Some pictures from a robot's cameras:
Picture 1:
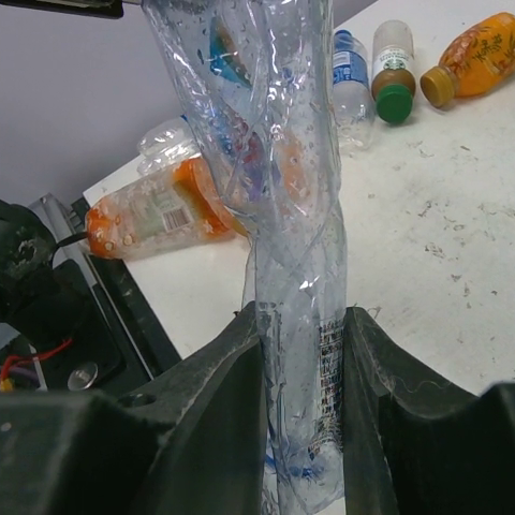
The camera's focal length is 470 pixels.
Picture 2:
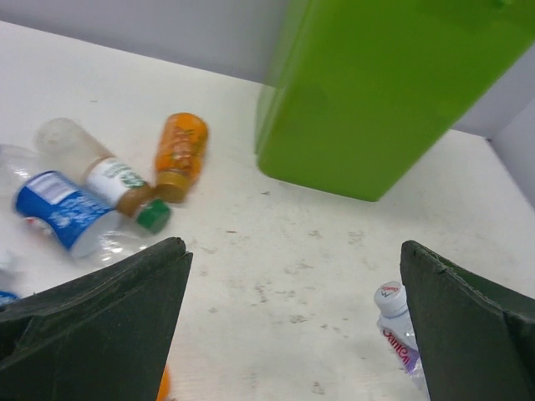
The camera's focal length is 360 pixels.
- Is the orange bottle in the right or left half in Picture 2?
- left
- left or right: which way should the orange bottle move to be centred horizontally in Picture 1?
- left
